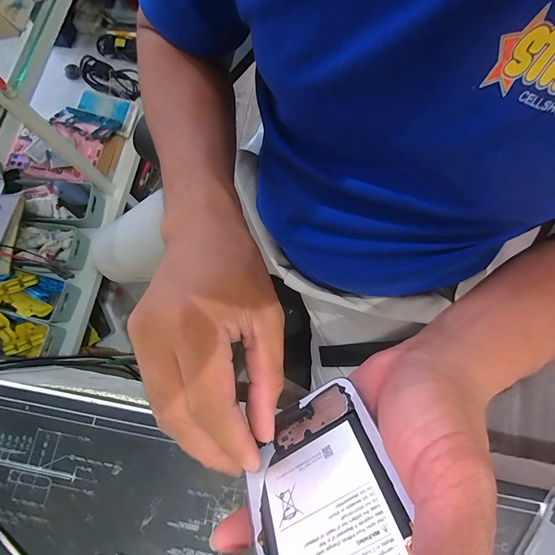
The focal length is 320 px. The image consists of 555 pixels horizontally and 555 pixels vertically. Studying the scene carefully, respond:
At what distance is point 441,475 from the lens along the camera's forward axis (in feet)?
0.35

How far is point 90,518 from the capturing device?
0.868 ft

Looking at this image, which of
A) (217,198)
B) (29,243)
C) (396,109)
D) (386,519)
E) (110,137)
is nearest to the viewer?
(386,519)

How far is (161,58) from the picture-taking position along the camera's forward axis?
0.906 feet

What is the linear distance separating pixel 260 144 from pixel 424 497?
1.498 ft

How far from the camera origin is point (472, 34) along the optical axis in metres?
0.14

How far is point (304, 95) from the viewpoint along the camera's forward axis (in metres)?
0.21

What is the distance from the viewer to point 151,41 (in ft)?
0.93

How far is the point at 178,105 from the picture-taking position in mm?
265

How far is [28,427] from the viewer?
0.28 metres

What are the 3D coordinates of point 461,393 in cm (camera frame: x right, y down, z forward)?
(7.9, 5.0, 13.6)

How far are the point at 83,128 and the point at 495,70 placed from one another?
103.9 cm

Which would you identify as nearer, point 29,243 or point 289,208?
point 289,208

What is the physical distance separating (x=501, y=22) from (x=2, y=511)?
468 millimetres

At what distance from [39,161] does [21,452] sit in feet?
2.76

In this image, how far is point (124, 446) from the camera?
27.7 cm

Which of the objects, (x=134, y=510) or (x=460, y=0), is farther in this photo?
(x=134, y=510)

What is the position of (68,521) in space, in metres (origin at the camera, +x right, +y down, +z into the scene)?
(-0.175, 0.205, 0.265)

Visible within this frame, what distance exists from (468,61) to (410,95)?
2.9 centimetres

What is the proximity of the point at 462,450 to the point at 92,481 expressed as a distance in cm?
29.8

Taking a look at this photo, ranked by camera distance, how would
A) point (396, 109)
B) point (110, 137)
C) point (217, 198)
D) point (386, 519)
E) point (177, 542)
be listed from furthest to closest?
point (110, 137) > point (177, 542) > point (217, 198) > point (396, 109) > point (386, 519)

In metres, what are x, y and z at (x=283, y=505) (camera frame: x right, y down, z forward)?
(0.003, 0.109, 0.150)

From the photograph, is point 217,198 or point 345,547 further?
point 217,198
